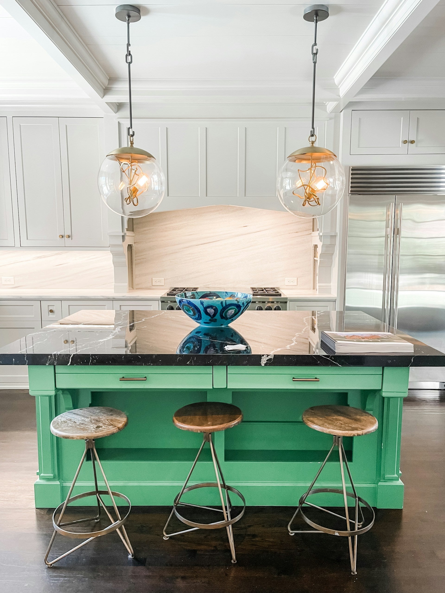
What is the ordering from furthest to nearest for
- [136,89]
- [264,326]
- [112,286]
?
[112,286] → [136,89] → [264,326]

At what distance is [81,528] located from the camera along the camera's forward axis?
2.02 meters

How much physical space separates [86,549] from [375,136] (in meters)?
3.74

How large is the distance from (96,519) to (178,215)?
10.3ft

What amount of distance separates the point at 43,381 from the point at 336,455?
150 centimetres

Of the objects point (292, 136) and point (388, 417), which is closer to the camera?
point (388, 417)

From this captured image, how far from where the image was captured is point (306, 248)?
455 centimetres

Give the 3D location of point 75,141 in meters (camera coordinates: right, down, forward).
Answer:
(-1.39, -1.46, 4.02)

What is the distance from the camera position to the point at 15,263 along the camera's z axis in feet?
14.8

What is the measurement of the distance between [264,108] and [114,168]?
7.52ft

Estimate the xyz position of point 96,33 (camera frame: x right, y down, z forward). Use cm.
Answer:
(-80, -167, 270)

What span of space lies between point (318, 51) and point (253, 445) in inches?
103

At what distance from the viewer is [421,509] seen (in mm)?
2219

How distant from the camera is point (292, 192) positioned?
83.8 inches

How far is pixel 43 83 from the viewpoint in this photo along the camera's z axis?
3637mm

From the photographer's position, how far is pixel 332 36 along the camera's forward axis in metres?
2.75

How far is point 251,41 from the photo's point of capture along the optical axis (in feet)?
9.28

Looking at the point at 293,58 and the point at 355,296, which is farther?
the point at 355,296

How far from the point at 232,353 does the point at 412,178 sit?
2.92 metres

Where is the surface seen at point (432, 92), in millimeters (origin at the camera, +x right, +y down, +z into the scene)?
(1735, -1687, 3523)

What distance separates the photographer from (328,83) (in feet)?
11.5

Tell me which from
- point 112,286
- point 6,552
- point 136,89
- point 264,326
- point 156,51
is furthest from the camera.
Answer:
point 112,286

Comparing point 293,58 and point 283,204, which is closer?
point 283,204
